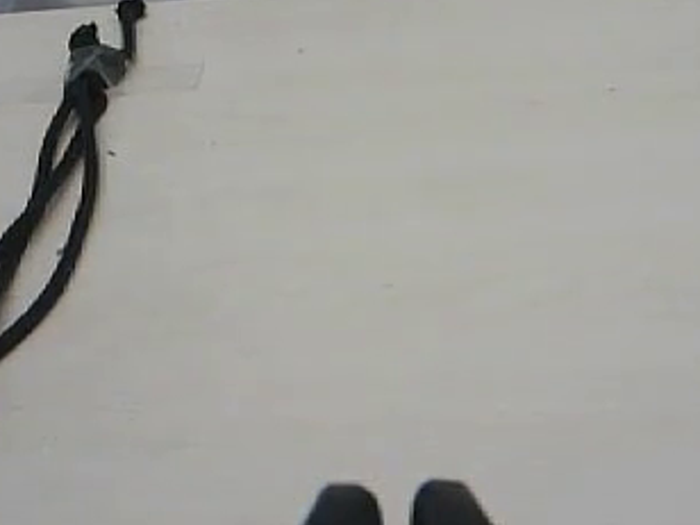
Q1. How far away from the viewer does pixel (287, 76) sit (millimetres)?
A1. 610 mm

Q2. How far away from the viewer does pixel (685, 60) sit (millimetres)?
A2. 567 mm

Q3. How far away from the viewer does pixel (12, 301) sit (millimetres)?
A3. 469 mm

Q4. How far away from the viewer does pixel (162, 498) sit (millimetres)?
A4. 366 mm

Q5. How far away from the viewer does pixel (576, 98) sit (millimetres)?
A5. 548 mm

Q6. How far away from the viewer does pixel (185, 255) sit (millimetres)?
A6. 482 mm

